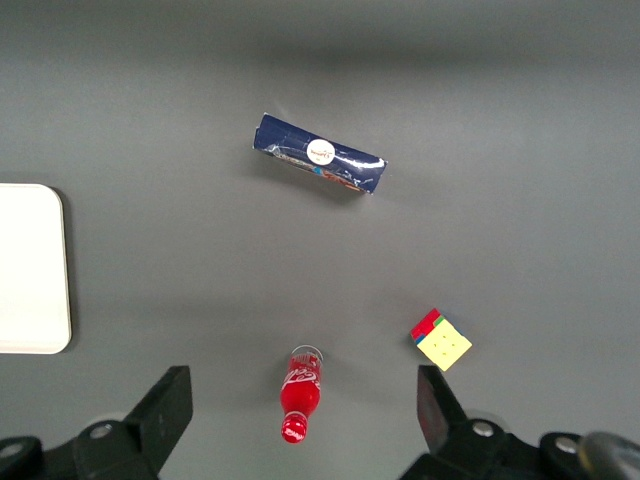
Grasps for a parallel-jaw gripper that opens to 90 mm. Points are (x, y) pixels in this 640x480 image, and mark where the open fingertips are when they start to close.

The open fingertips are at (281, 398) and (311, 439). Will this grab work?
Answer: Yes

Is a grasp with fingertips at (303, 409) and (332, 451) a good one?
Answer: No

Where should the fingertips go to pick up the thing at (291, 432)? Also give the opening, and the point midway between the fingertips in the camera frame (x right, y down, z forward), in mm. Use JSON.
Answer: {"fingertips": [[275, 398], [303, 446]], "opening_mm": 72, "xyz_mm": [-43, 223, 469]}

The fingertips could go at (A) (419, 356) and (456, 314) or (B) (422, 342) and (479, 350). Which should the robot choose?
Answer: A

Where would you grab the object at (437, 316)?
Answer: [[408, 342], [467, 331]]

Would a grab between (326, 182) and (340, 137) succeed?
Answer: Yes

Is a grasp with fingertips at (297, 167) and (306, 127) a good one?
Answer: Yes

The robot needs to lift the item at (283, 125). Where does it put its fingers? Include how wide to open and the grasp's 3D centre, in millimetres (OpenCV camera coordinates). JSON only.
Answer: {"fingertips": [[312, 176], [328, 133]], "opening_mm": 57, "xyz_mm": [-5, -107, 480]}

